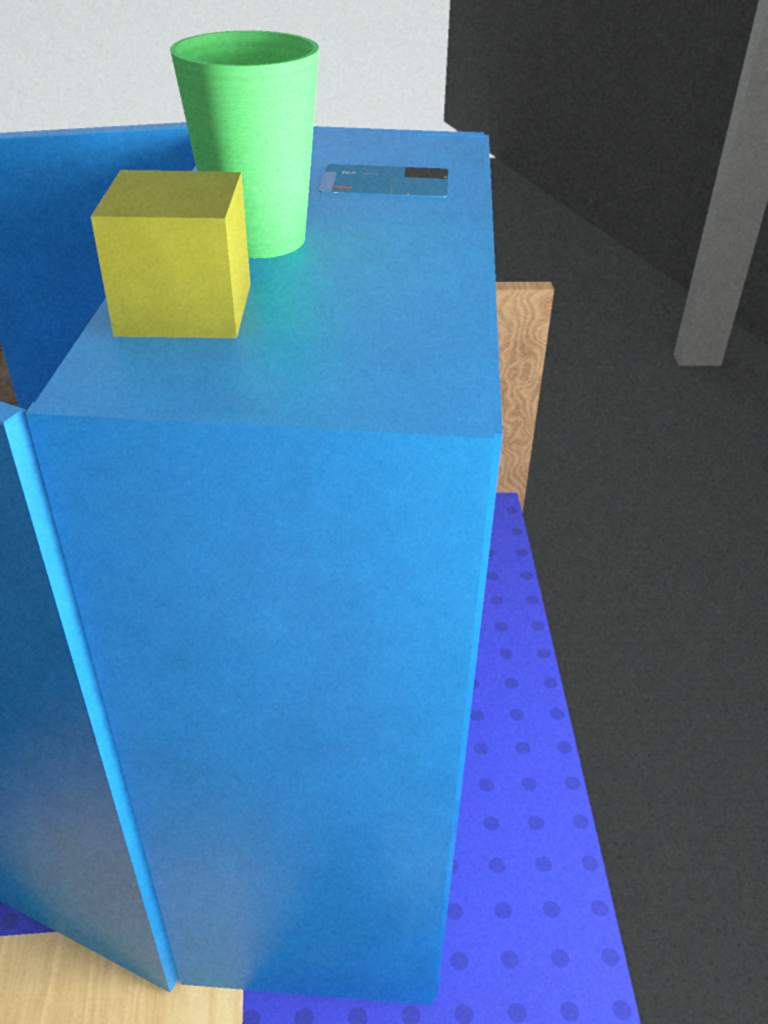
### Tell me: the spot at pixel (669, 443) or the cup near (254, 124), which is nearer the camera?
The cup near (254, 124)

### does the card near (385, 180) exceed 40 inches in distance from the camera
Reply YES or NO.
NO

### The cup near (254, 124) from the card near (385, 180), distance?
~6.7 inches

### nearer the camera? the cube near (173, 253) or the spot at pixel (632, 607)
The cube near (173, 253)

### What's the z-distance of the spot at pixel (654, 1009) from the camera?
~56.3 inches

